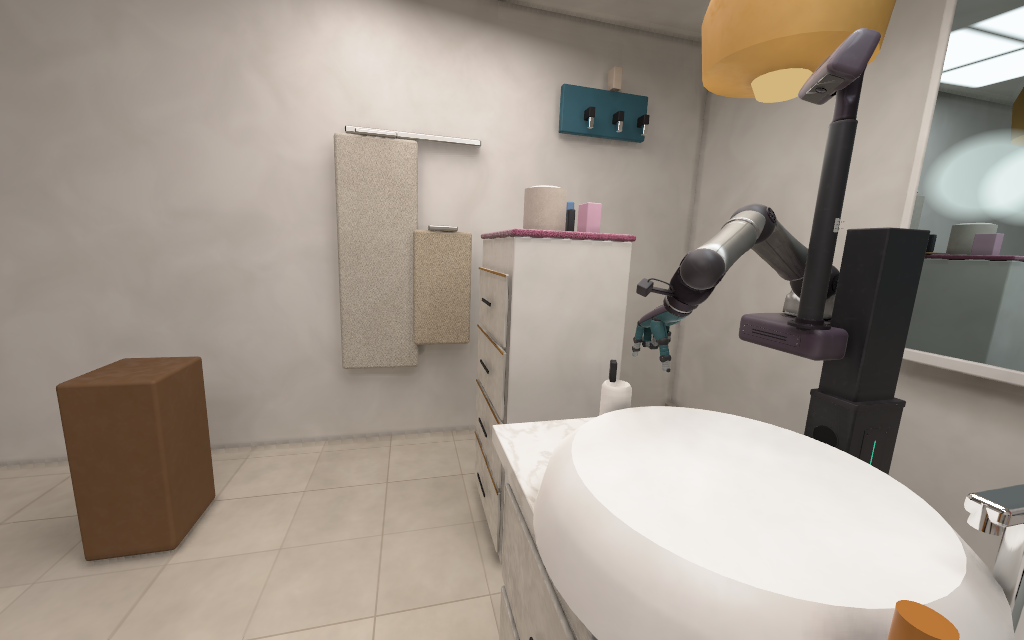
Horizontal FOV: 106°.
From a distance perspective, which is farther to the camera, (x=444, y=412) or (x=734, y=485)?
(x=444, y=412)

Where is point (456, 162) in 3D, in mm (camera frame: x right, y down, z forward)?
(-342, -972, 2423)

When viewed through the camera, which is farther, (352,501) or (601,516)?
(352,501)

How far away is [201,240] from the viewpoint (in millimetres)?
2162

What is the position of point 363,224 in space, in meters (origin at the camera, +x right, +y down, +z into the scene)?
(-0.852, -0.548, 2.252)

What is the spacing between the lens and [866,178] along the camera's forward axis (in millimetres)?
1799

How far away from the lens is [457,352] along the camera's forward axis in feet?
8.66

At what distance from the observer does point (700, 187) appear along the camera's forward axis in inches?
111.03

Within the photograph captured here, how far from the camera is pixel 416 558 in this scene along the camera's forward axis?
5.249 feet

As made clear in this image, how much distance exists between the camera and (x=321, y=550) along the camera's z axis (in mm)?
1622

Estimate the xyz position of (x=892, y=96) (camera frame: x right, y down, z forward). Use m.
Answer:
(1.648, -0.968, 1.701)

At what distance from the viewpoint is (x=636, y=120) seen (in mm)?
2582

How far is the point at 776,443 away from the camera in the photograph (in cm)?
74.3

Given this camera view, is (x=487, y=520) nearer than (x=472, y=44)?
Yes

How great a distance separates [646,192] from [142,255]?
306.1 centimetres

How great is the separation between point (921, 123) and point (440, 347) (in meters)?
2.50

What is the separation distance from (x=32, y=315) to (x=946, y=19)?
4.25 m

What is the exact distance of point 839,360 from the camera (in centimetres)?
100.1

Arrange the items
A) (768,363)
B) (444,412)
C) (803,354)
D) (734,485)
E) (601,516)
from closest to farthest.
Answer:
1. (601,516)
2. (734,485)
3. (803,354)
4. (768,363)
5. (444,412)

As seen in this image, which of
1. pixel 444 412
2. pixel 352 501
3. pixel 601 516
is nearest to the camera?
pixel 601 516

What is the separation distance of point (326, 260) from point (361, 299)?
31.7 cm

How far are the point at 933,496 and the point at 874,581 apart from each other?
5.848ft

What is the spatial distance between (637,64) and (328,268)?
2.38 metres
